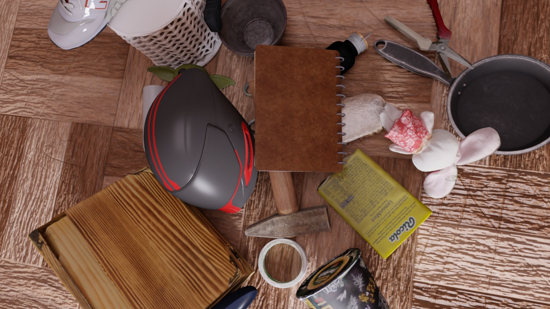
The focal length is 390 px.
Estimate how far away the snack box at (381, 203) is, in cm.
73.3
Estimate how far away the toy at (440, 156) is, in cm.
68.8
